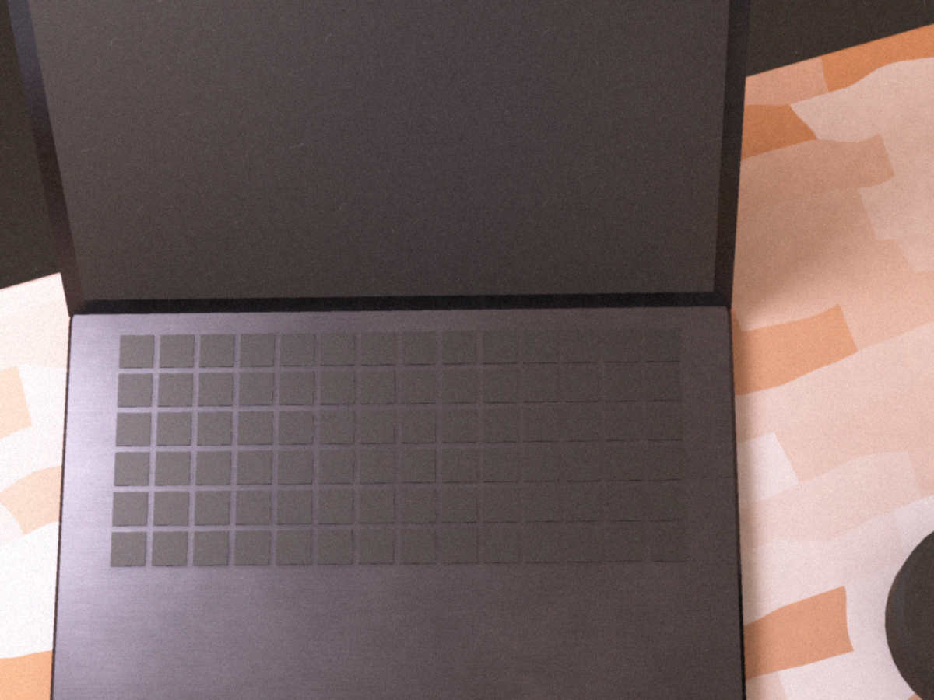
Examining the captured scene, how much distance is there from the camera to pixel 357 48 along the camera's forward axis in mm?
992

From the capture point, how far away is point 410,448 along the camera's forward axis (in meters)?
1.073

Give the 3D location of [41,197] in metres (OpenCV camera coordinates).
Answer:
(-0.373, -0.133, 2.030)

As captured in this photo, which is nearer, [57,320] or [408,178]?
[408,178]

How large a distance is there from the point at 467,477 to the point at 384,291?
9.6 centimetres

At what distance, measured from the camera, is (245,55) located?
0.995 m

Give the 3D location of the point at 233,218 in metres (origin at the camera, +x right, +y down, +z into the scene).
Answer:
(-0.107, -0.060, 1.056)

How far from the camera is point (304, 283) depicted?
1082mm

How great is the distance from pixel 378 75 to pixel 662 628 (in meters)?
0.279

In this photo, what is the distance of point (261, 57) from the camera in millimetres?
996

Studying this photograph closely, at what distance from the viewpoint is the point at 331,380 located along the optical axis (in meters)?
1.083

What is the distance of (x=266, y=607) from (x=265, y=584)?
0.035 ft

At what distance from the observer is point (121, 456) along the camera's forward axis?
1076mm

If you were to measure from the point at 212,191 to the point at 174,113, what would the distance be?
46 millimetres

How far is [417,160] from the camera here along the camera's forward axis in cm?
103.2
